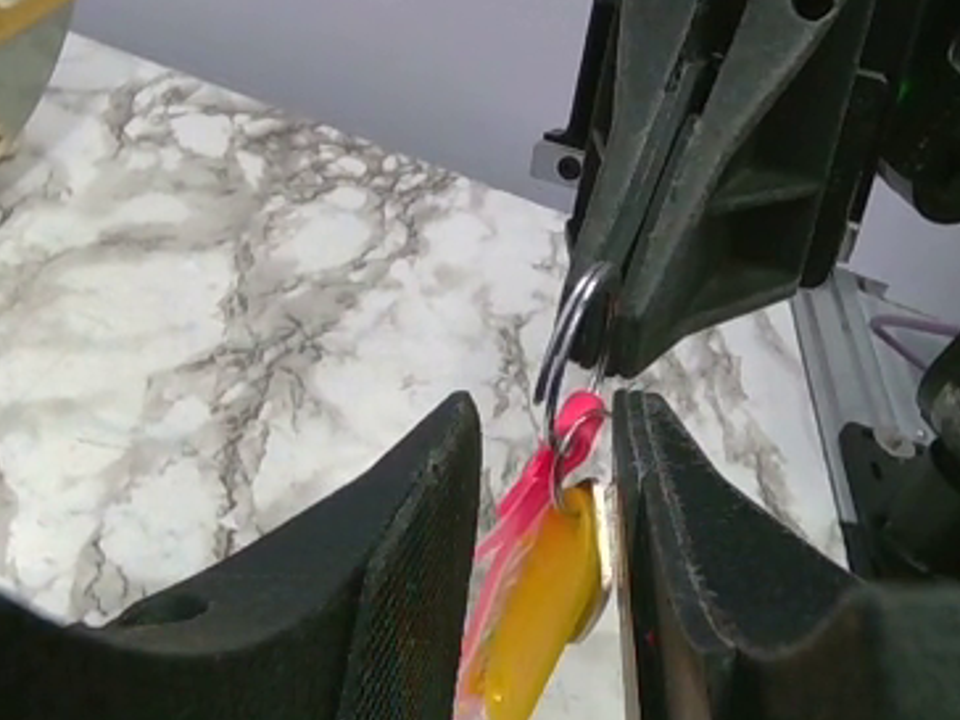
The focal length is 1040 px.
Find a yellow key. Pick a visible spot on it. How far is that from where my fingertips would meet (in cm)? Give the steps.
Where the fingertips would meet: at (545, 414), depth ≈ 14.9 cm
Yellow key: at (552, 602), depth ≈ 16.8 cm
Forward = object depth - fingertip depth = 16.8 - 14.9 = 1.9 cm
Right of the fingertips ≈ 0.0 cm
Down from the fingertips ≈ 3.3 cm
Distance = √(forward² + right² + down²) = √(1.9² + 0.0² + 3.3²) = 3.8 cm
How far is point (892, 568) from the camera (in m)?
0.567
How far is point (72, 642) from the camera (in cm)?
3.8
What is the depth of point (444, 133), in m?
0.790
